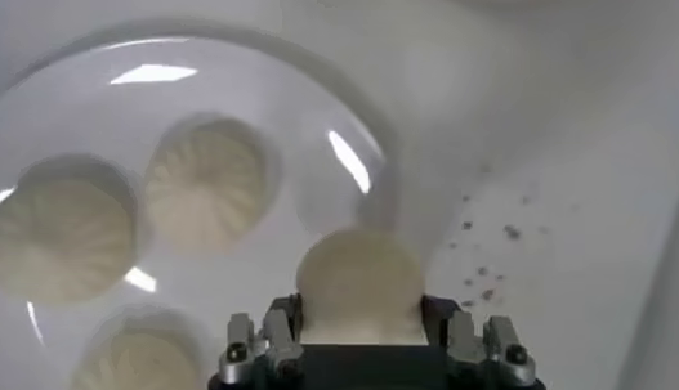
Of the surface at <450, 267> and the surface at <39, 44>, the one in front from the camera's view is the surface at <39, 44>.
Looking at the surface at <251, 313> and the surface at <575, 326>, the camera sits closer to the surface at <251, 313>.
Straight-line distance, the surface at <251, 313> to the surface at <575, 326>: 30 cm.
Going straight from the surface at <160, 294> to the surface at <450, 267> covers 24 cm.
